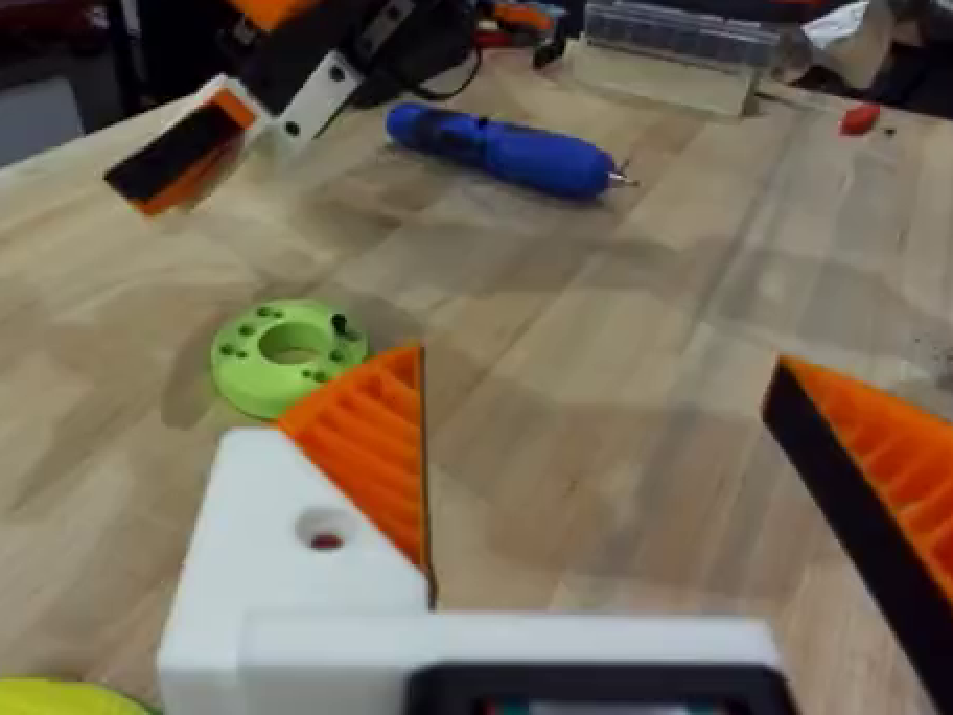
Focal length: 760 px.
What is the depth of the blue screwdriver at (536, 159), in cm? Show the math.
True size ≈ 22.2 cm
Opposite edges: (388, 122), (633, 183)
Size in pixels = √((633 - 388)² + (183 - 122)²) = 252 px
Depth = focal length · true size / size in pixels = 760 · 22.2 / 252 = 67.0 cm
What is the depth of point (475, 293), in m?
0.515
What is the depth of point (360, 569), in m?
0.161
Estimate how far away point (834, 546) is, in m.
0.363
